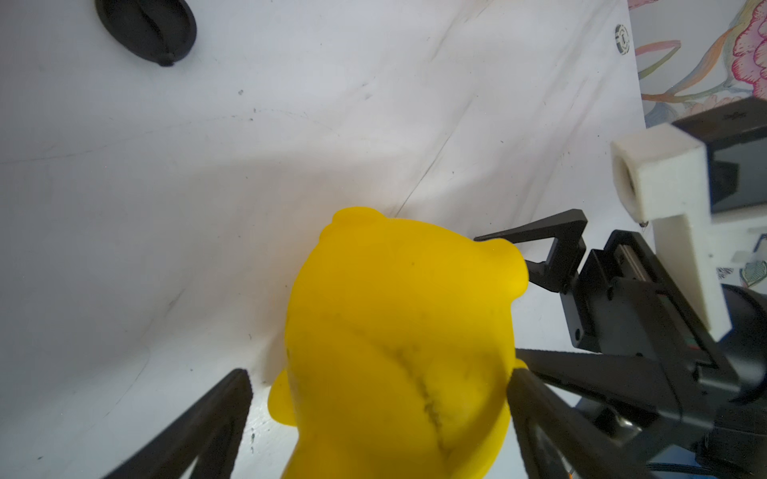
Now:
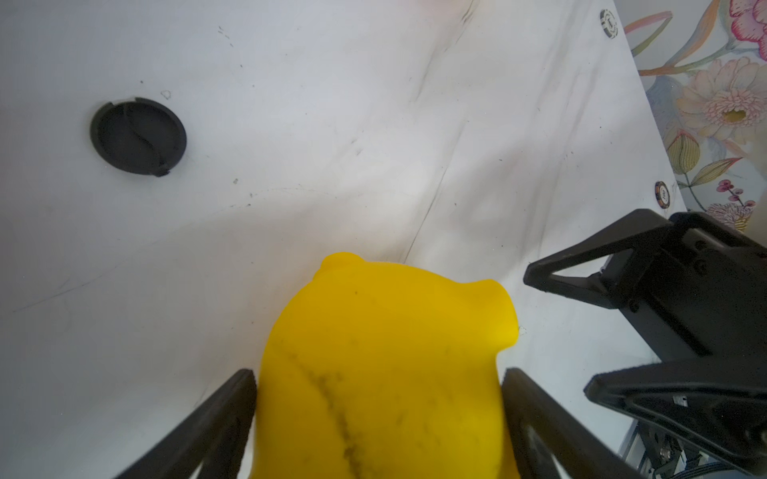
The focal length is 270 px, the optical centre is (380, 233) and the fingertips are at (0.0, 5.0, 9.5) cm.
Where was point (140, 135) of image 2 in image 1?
[149, 16]
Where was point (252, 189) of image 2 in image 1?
[256, 104]
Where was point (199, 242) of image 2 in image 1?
[195, 142]
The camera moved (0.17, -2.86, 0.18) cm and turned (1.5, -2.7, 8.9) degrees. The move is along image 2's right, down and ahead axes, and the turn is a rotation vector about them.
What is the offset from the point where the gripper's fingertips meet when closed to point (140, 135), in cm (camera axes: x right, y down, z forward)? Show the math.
Match in image 1: (149, 16)
Lens distortion: small, but non-square pixels can throw off triangulation
Estimated depth: about 12.9 cm
Right of the camera: about -11.5 cm
Down from the camera: about -4.4 cm
Offset = (right, down, depth) - fingertips = (-11.5, -4.4, 12.9) - (0.0, 5.0, 9.5) = (-11.5, -9.4, 3.4) cm
Would the fingertips close on that exact spot? no
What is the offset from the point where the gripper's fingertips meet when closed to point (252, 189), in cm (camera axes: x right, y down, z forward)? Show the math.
Match in image 1: (256, 104)
Lens distortion: small, but non-square pixels can throw off triangulation
Estimated depth: about 15.3 cm
Right of the camera = (x - centre x) * depth / focal length = (252 - 380) * 15.3 / 270 = -7.3 cm
Down from the camera = (y - centre y) * depth / focal length = (189 - 233) * 15.3 / 270 = -2.5 cm
Offset = (right, down, depth) - fingertips = (-7.3, -2.5, 15.3) - (0.0, 5.0, 9.5) = (-7.3, -7.5, 5.8) cm
Would the fingertips close on that exact spot? no
